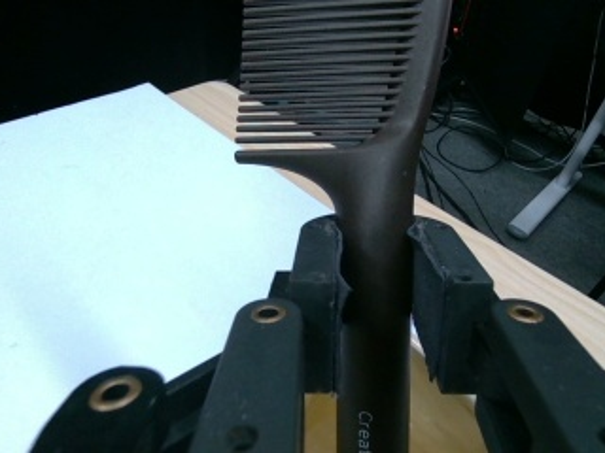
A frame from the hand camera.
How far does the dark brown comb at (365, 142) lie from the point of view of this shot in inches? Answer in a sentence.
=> From where the picture was taken, the dark brown comb at (365, 142) is about 3.2 inches away.
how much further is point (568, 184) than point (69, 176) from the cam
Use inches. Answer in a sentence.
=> The extra depth of point (568, 184) over point (69, 176) is 42.3 inches.
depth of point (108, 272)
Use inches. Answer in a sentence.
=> Point (108, 272) sits 11.7 inches from the camera.
